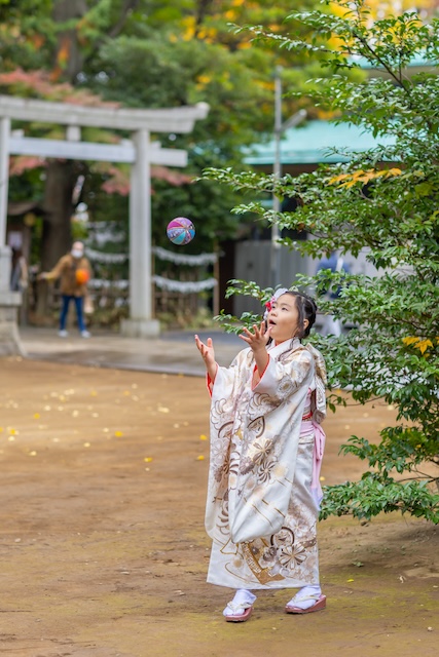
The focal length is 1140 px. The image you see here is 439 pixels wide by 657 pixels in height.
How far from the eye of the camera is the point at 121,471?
9.23 m

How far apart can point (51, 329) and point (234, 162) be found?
5725mm

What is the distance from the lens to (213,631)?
5016 millimetres

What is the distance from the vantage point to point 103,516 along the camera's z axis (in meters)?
7.55

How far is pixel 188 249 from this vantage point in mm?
27641

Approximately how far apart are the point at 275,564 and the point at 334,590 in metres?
0.64

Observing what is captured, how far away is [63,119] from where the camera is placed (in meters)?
23.0

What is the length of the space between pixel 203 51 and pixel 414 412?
69.5 feet

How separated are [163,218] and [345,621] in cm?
2215

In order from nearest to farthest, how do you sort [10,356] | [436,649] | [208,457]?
1. [436,649]
2. [208,457]
3. [10,356]

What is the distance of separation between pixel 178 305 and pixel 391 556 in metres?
21.6

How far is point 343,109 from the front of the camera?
6.45 metres

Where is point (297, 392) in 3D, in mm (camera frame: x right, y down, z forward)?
(360, 296, 5262)

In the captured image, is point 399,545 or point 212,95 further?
point 212,95

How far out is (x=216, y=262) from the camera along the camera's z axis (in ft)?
94.8

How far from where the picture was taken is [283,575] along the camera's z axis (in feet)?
17.1

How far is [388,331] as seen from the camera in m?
6.14

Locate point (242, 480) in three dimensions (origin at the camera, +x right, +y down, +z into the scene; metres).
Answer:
(0.10, 0.69, 5.19)

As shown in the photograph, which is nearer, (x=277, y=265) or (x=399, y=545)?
(x=399, y=545)

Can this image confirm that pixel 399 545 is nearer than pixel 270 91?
Yes

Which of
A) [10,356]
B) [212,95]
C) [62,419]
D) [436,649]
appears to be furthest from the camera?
[212,95]

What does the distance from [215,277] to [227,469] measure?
24.0 meters

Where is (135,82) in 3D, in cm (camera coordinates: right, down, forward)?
(-199, -582, 2702)
